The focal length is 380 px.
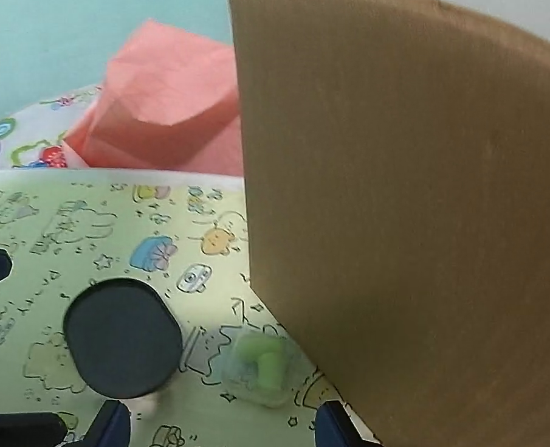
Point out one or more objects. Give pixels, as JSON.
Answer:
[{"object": "cardboard box", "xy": [467, 262]}, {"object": "black oval disc", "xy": [122, 342]}]

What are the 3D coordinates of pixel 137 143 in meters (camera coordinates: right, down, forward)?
(-0.120, -0.076, 0.317)

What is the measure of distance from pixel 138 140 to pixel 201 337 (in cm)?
20.3

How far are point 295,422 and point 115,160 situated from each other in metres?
0.272

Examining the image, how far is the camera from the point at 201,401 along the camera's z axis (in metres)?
0.166

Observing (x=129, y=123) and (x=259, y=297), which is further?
(x=129, y=123)

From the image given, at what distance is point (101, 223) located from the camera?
265 mm

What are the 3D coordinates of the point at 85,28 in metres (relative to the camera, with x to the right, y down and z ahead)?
(-0.293, -0.351, 0.514)

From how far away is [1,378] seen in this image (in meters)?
0.155

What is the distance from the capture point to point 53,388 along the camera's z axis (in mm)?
158

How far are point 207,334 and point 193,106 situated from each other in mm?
212

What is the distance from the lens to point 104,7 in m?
0.513

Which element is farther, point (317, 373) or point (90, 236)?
point (90, 236)

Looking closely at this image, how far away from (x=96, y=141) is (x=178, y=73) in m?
0.100

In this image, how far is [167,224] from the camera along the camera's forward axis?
0.264 m

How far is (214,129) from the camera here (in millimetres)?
335

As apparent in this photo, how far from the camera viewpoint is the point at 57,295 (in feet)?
0.687
